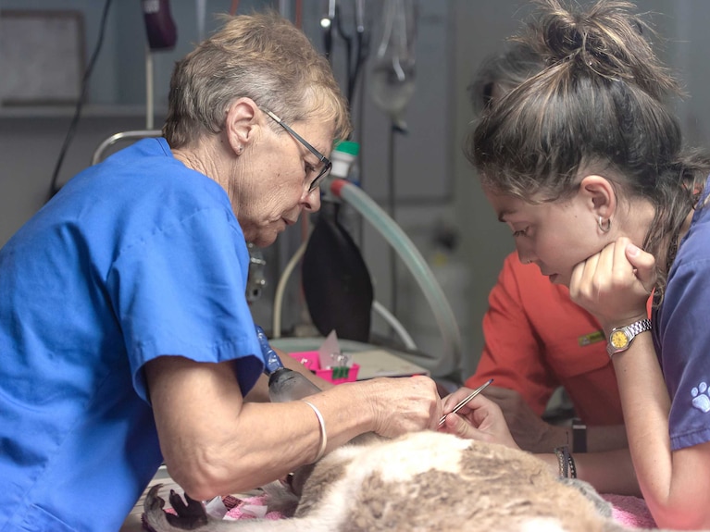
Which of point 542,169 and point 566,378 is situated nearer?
point 542,169

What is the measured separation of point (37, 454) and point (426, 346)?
241 centimetres

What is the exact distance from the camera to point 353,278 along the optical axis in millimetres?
2157

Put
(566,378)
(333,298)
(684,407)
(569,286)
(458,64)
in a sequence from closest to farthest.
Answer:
(684,407) → (569,286) → (566,378) → (333,298) → (458,64)

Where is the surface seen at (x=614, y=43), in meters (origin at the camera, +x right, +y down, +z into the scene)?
(0.38, -0.32, 1.19)

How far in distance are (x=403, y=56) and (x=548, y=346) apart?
1.46 metres

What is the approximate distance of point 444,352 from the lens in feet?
6.53

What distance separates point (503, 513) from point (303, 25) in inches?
94.4

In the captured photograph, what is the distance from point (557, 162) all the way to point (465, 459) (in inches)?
17.5

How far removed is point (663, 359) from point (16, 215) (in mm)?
2822

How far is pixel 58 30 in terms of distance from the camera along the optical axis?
3.29m

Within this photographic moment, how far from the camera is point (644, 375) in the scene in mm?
1159

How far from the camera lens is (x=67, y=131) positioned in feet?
10.8

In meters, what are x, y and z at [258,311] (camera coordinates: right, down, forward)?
(-0.34, 0.16, 2.92)

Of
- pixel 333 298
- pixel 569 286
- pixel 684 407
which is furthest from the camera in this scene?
pixel 333 298

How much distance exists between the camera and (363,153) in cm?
328

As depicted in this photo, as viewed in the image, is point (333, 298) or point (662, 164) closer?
point (662, 164)

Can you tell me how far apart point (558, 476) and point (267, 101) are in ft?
2.20

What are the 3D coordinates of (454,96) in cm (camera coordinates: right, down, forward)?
(39, -67, 326)

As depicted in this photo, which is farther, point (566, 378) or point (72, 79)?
point (72, 79)

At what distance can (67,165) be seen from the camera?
329 centimetres

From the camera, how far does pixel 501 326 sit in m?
1.88

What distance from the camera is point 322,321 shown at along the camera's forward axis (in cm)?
226
